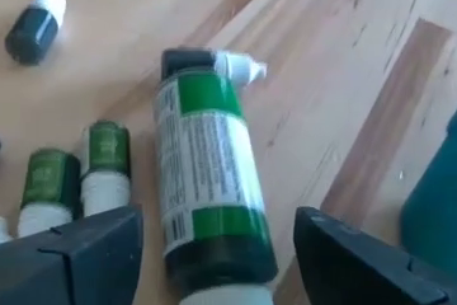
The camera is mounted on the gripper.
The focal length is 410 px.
From the end effector fingertips to the green-labelled bottle at 210,196 it is 1.6 cm.
